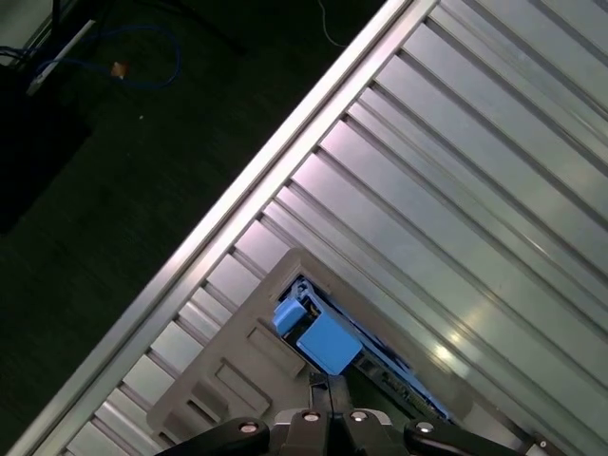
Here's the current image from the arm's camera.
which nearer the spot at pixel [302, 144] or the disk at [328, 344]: The disk at [328, 344]
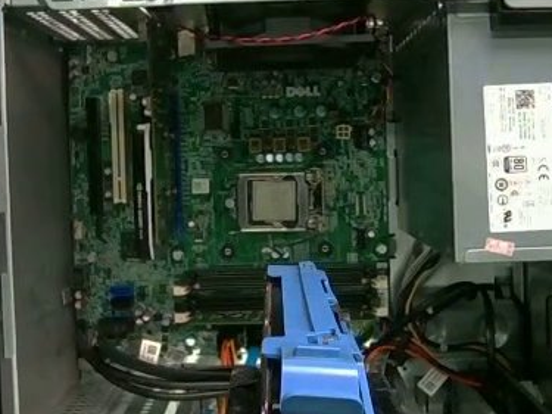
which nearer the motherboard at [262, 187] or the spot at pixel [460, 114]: The spot at pixel [460, 114]
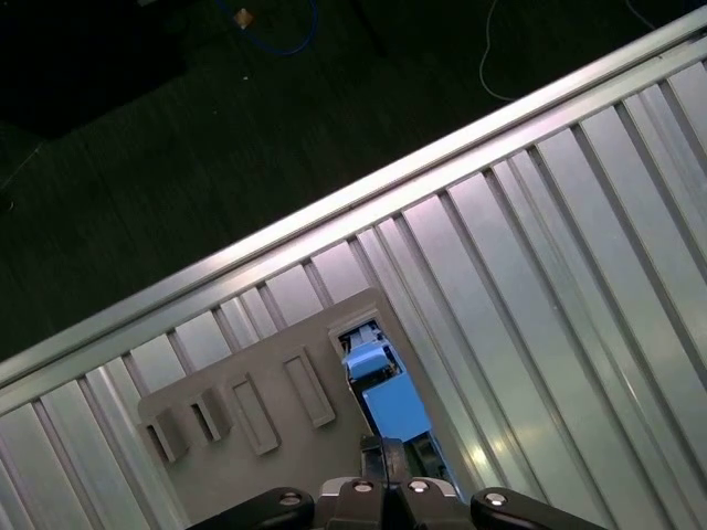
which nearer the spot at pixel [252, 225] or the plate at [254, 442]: The plate at [254, 442]
